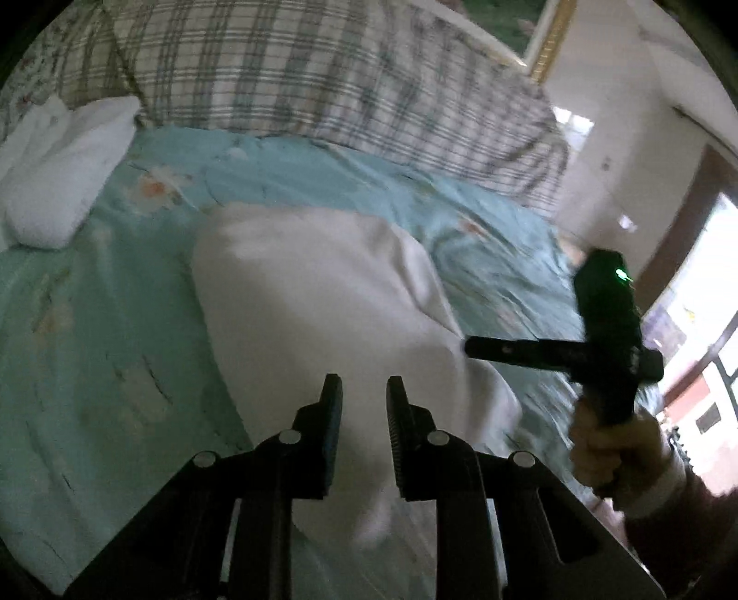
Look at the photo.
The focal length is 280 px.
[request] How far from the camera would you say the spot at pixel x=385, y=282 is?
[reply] about 275 millimetres
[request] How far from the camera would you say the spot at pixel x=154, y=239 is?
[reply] about 255 millimetres
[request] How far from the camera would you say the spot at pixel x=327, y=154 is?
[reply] about 487 millimetres
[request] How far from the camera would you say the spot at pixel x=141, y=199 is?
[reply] about 278 millimetres
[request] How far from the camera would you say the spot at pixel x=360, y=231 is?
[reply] about 301 millimetres
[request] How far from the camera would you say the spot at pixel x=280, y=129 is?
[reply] about 453 millimetres
